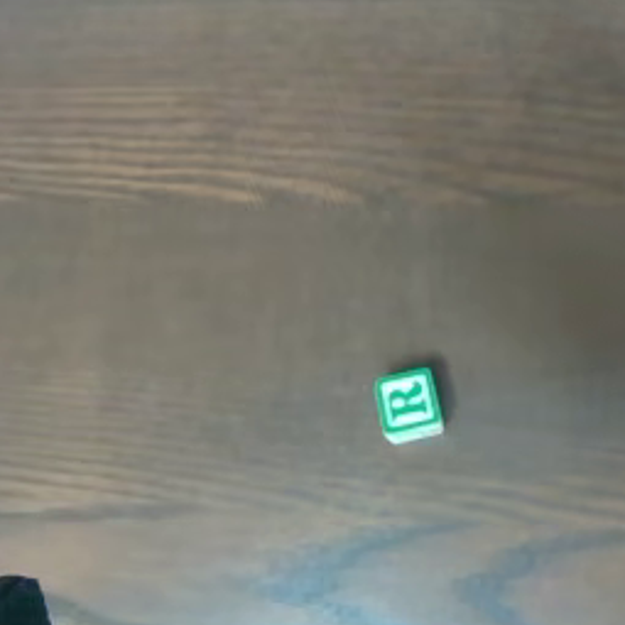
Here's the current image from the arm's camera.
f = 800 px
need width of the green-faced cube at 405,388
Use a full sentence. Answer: The green-faced cube at 405,388 is approximately 3.1 cm in width.
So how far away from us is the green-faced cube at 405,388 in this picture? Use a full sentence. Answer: Measured from the camera, the green-faced cube at 405,388 is 40.7 cm away.
